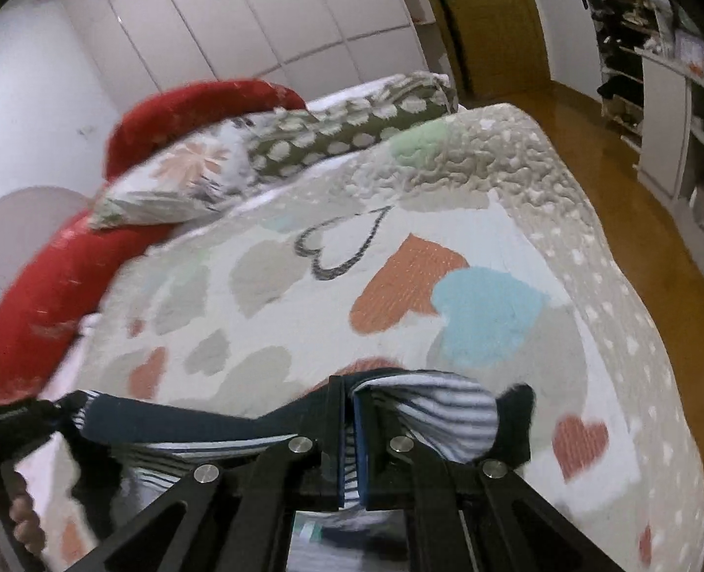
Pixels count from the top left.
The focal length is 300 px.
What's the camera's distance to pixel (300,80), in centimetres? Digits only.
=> 154.2
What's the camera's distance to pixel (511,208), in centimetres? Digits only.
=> 27.8
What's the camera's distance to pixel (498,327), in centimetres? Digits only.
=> 20.2
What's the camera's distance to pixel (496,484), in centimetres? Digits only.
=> 5.7
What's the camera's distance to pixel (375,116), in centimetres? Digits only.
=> 46.3
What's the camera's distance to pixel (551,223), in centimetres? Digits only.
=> 24.9
